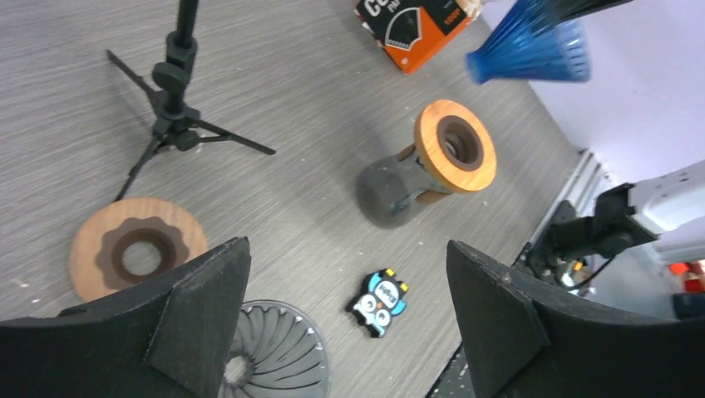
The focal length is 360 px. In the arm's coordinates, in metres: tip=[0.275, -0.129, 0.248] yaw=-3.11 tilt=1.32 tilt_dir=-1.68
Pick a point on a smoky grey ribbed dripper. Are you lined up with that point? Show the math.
Smoky grey ribbed dripper: pixel (270, 351)
Where the gripper would land if lowered straight down: (232, 307)
Gap right in the picture ≈ 0.029 m
Gap up in the picture ≈ -0.040 m
Picture right, in the arm's axes = (cos(yaw), sin(yaw)) = (cos(-3.11), sin(-3.11)) = (-1.000, -0.032)
Picture up, in the arm's axes = (-sin(yaw), cos(yaw)) = (0.032, -1.000)
Move = gap right * picture right + gap up * picture up = 0.029 * (-1.000, -0.032) + (-0.040) * (0.032, -1.000) = (-0.030, 0.039) m
New position = tip + move = (0.275, -0.129) + (-0.030, 0.039) = (0.245, -0.090) m
Distance to move = sqrt((-0.030)^2 + 0.039^2) = 0.049 m
Lined up (within 0.02 m)? 0.049 >= 0.02, so no
